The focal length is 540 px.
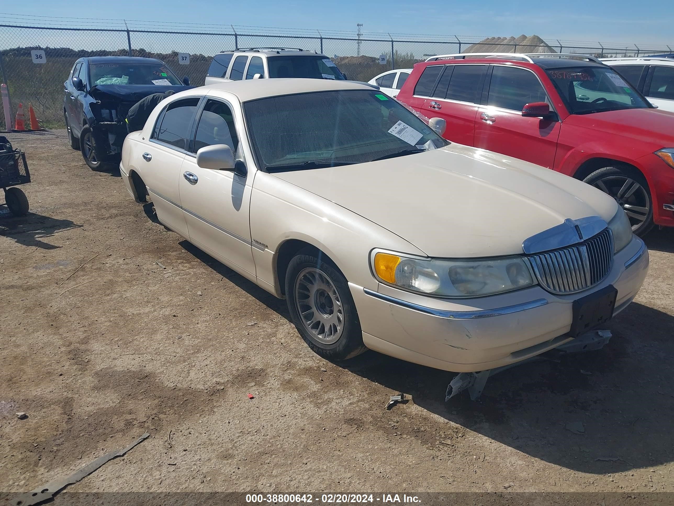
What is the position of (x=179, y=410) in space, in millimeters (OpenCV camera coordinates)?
(-903, 901, 3119)

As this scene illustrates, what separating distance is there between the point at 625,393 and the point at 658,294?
1.65m

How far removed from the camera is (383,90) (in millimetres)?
11719

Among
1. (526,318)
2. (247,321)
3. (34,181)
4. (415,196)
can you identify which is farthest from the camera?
(34,181)

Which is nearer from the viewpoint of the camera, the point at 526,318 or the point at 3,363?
the point at 526,318

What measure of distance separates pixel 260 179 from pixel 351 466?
1.97 metres

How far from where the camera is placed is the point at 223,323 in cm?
413

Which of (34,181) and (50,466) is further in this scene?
(34,181)

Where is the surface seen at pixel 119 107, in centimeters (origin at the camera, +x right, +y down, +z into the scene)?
(-353, -235, 879)

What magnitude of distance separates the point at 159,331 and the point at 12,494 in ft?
5.20

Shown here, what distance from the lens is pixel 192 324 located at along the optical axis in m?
4.12

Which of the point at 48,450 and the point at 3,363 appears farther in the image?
the point at 3,363

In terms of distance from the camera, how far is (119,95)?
8.66 m

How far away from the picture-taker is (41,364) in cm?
362

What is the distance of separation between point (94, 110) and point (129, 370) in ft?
22.0

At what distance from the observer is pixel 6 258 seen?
17.9ft

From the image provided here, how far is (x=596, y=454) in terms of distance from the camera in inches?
105

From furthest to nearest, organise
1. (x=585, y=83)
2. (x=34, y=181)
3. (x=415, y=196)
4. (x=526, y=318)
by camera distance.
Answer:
(x=34, y=181) > (x=585, y=83) > (x=415, y=196) > (x=526, y=318)

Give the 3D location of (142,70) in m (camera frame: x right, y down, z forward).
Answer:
(-3.57, -3.34, 9.96)

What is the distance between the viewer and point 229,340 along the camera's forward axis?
3.89 metres

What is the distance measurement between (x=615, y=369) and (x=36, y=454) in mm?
3347

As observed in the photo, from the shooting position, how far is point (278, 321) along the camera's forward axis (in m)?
4.15

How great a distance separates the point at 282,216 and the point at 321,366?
100cm
